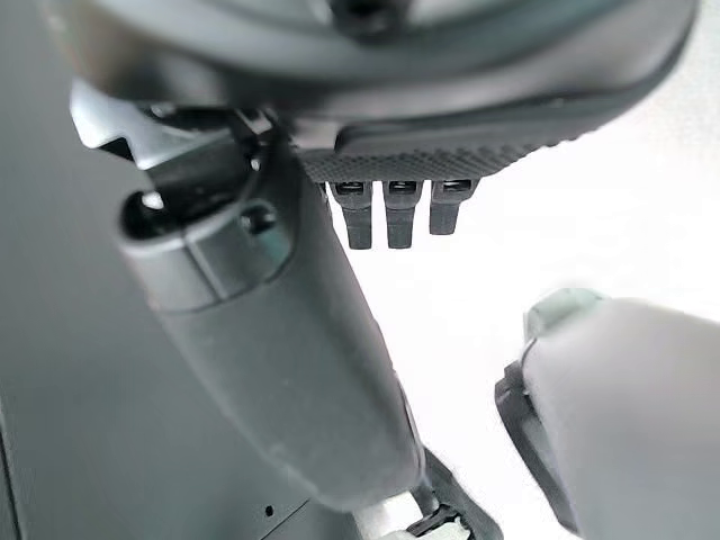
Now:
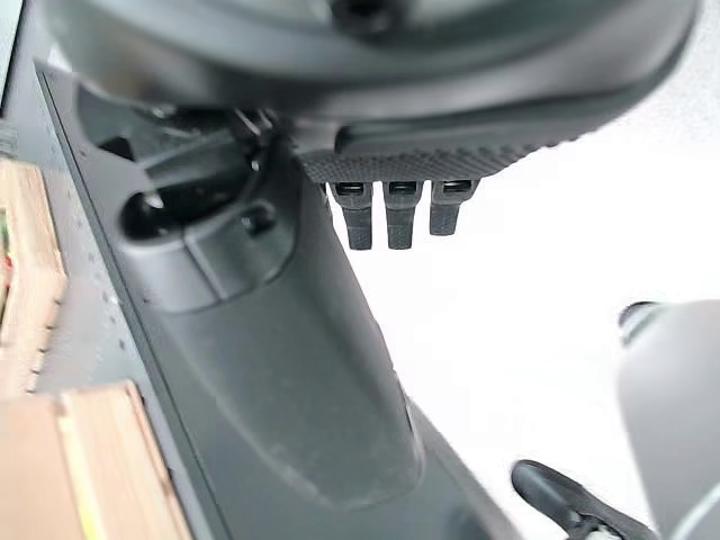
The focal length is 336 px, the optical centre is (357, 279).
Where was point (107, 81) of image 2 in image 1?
on the gripper
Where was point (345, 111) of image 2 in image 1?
on the gripper
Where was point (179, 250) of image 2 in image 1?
on the gripper
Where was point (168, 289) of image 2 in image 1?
on the gripper
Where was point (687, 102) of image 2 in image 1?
[693, 113]
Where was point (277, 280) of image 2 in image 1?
on the gripper
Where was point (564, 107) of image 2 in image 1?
on the gripper
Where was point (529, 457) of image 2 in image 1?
hidden
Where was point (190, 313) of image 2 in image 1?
on the gripper
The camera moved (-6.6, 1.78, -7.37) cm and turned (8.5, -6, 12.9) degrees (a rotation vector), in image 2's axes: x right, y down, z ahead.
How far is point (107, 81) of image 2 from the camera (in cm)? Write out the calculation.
Same point in image 1: it moves with the camera, so can't triangulate
Estimated depth ≈ 4.5 cm
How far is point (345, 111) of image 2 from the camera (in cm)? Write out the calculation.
Same point in image 1: it moves with the camera, so can't triangulate
Estimated depth ≈ 4.9 cm
